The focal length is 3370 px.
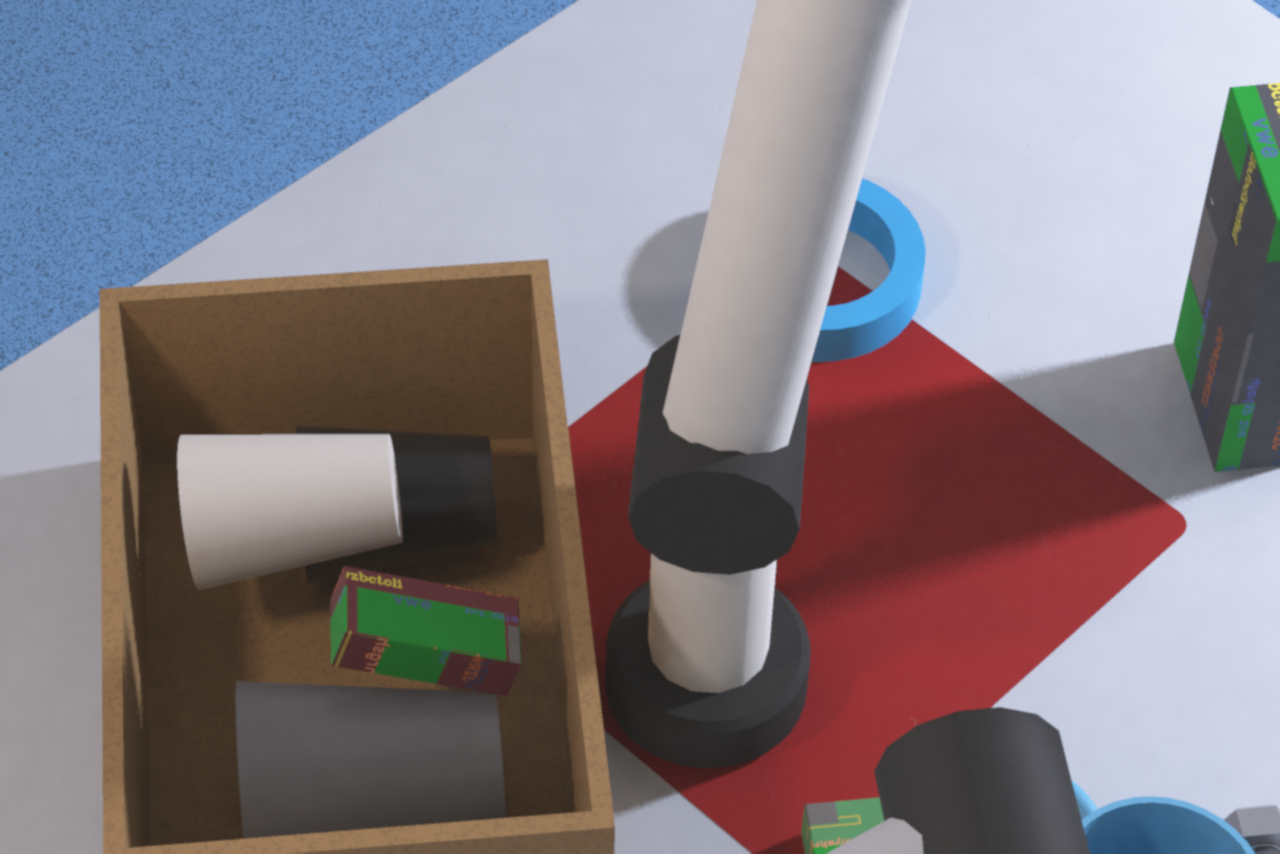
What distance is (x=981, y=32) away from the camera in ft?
5.829

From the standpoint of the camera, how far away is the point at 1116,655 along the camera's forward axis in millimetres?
1527

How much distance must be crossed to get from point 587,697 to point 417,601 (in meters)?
0.096

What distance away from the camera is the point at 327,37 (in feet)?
9.217

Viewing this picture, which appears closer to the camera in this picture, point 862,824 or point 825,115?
point 825,115

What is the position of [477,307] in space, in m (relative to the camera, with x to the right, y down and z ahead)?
(-0.073, -0.054, 1.519)

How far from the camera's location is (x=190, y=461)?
1.434 m

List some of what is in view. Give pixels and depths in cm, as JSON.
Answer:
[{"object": "box", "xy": [425, 631], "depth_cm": 140.4}]

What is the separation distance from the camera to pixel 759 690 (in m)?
1.469

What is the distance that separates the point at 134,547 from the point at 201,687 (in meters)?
0.072

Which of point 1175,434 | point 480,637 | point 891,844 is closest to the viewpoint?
point 891,844

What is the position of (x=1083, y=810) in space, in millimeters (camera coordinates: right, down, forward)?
(183, 158, 1388)

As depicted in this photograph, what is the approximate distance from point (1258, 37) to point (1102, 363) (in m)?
0.248

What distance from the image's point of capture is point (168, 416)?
5.104 feet

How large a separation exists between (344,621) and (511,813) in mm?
131

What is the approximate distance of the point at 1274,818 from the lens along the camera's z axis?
1437 mm

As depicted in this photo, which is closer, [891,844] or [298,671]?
[891,844]

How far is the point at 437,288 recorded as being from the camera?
150.6cm
